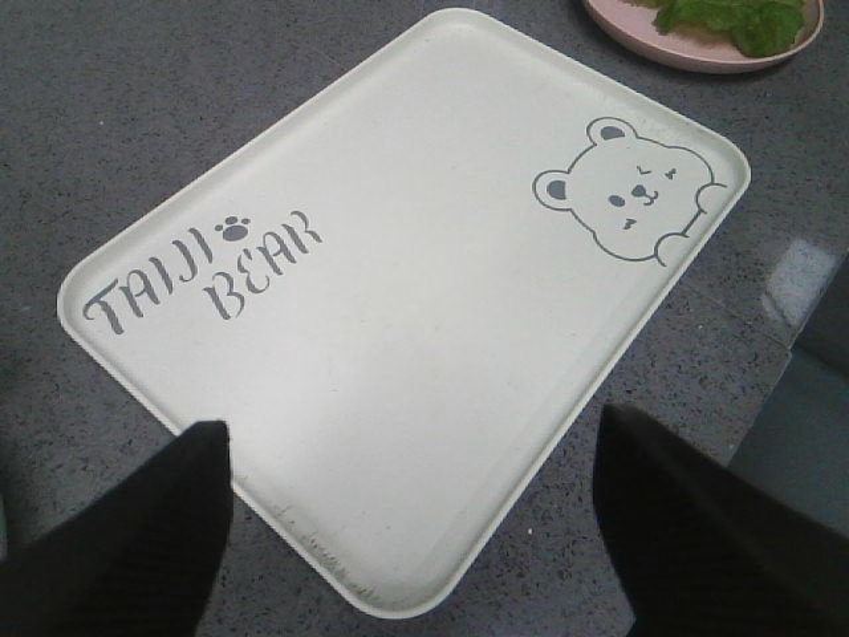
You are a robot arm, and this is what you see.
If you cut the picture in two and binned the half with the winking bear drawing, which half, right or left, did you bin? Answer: Right.
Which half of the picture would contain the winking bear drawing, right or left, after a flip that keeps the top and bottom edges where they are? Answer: Left.
